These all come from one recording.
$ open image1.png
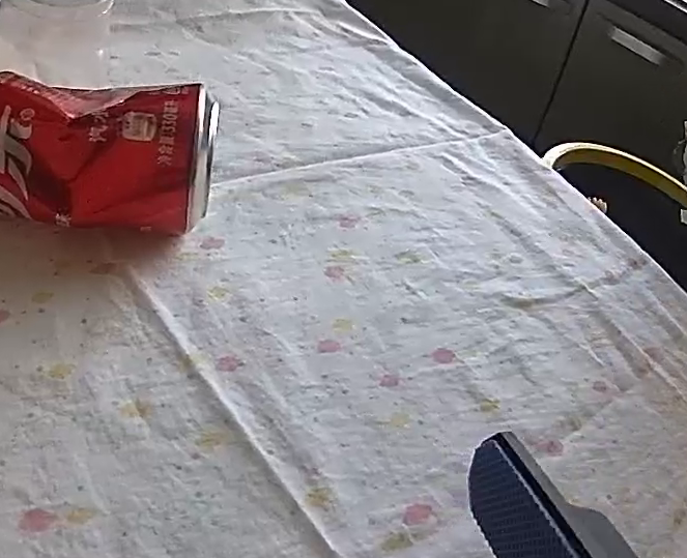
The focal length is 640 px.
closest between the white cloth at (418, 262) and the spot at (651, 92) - The white cloth at (418, 262).
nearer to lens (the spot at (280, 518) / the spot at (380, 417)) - The spot at (280, 518).
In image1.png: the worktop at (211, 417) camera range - 0.21 meters.
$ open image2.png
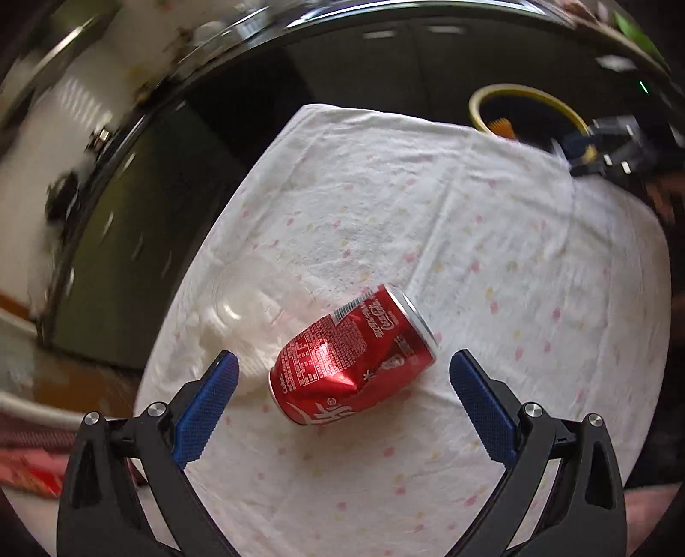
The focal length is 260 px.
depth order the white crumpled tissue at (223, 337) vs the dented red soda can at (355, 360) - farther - The white crumpled tissue.
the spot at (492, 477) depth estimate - 0.14 meters.
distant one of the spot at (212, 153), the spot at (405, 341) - The spot at (212, 153).
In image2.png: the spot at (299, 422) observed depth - 0.16 meters.
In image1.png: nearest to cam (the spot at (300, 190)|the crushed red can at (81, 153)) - The crushed red can at (81, 153).
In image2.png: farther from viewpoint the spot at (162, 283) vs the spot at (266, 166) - The spot at (162, 283).
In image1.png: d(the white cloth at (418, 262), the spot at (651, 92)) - 0.68 meters.
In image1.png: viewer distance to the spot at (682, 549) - 0.22 meters.
